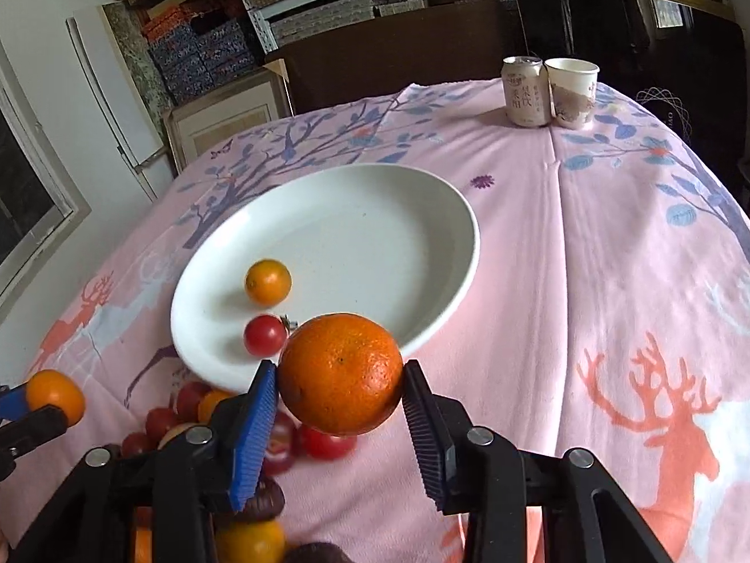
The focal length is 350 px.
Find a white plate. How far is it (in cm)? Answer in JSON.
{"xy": [381, 243], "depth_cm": 29.7}
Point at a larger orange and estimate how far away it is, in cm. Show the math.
Position in the image: (340, 366)
Edge pixels: (277, 374), (401, 374)
Span in the image = 401 - 277 = 124 px
Physical span ≈ 4.1 cm
Distance = focal length * physical span / span in the image = 350 * 4.1 / 124 = 11.6 cm
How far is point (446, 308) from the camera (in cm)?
19.1
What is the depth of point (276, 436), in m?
0.172
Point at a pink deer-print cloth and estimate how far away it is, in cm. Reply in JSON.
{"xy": [625, 320], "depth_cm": 17.0}
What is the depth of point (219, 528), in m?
0.135
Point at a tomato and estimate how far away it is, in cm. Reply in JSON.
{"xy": [321, 446], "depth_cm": 16.8}
